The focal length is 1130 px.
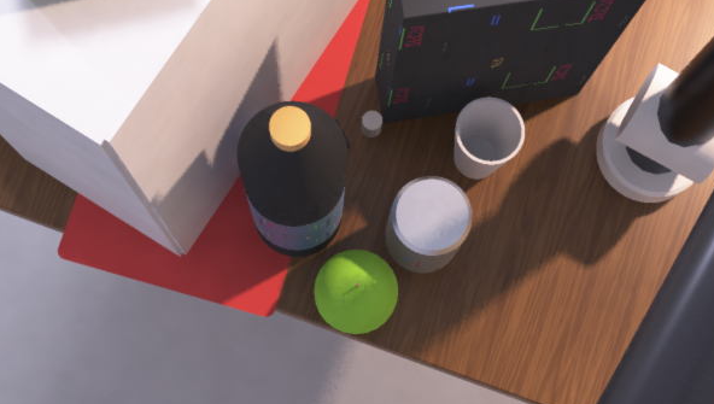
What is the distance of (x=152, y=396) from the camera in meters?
1.97

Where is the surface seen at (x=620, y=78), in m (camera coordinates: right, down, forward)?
(0.276, -0.129, 1.169)

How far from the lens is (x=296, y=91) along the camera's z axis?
115.2 cm

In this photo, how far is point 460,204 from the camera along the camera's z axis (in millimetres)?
1022

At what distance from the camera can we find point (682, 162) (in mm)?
1026

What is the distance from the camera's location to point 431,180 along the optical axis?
1.03 m

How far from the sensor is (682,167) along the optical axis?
103.2 centimetres

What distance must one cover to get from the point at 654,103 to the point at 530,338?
10.35 inches

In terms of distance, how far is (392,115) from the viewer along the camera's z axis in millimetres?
1125

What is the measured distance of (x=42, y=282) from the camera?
2006 millimetres

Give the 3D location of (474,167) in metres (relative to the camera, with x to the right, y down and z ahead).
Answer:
(0.112, -0.033, 1.075)

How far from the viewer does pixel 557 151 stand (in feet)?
3.77

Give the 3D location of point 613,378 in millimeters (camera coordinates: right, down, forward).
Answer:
(131, 90, 574)
